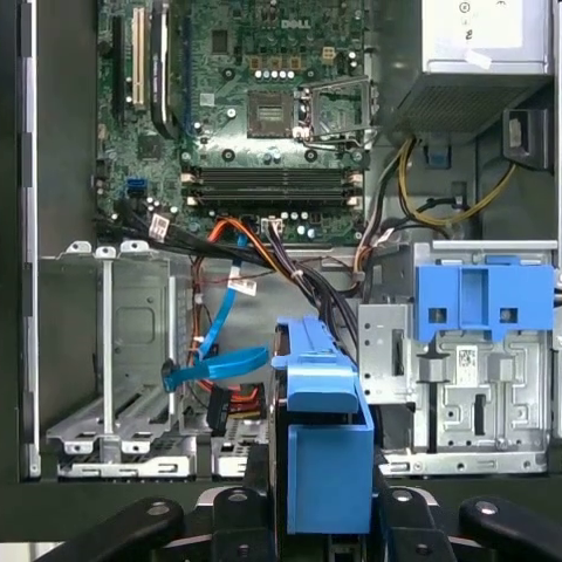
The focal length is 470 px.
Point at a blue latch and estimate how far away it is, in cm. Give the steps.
Location: (499, 297)
Opposite edges: (415, 299), (553, 297)
Apparent size = √((553 − 415)² + (299 − 297)²) = 138 px
Actual size ≈ 8.3 cm
Depth = focal length × actual size ÷ apparent size = 470 × 8.3 ÷ 138 = 28.3 cm
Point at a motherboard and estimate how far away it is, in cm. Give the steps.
Location: (235, 102)
Opposite edges: (99, 116), (370, 123)
Apparent size = √((370 − 99)² + (123 − 116)²) = 271 px
Actual size ≈ 24.4 cm
Depth = focal length × actual size ÷ apparent size = 470 × 24.4 ÷ 271 = 42.3 cm
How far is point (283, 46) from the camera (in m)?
0.422
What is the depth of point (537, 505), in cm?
27.3
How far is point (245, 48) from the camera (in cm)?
42.2
